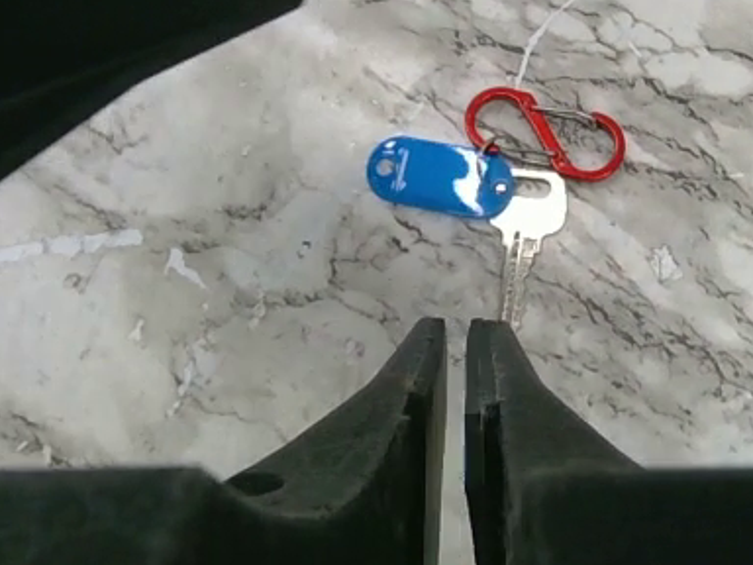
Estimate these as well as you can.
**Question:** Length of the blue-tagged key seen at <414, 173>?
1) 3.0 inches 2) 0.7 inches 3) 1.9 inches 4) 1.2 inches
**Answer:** 3

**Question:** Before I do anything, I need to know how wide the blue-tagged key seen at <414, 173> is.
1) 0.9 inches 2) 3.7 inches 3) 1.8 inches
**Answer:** 1

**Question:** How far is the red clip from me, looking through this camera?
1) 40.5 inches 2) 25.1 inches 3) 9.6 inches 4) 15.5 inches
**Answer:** 3

